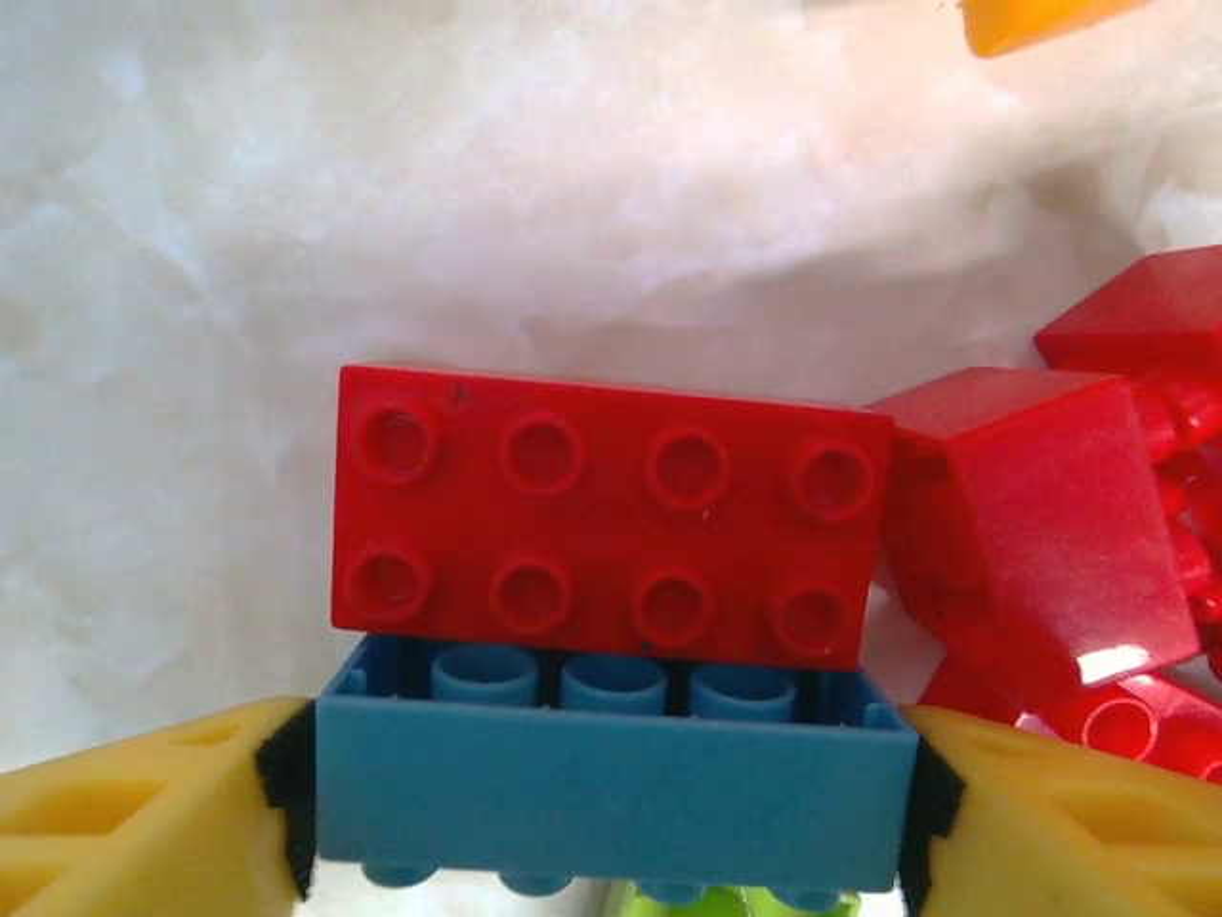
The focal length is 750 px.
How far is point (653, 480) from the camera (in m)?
0.083
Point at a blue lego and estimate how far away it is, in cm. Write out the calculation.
Location: (541, 768)
Edges: (317, 755), (905, 802)
Span in the image = √((905 − 317)² + (802 − 755)²) = 590 px
Physical span ≈ 6.1 cm
Distance = focal length × physical span / span in the image = 750 × 6.1 / 590 = 7.8 cm
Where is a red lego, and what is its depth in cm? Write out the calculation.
Location: (516, 511)
Edges: (336, 496), (876, 544)
Span in the image = √((876 − 336)² + (544 − 496)²) = 542 px
Physical span ≈ 6.2 cm
Distance = focal length × physical span / span in the image = 750 × 6.2 / 542 = 8.6 cm
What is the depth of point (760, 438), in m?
0.084
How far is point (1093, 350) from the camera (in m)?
0.092
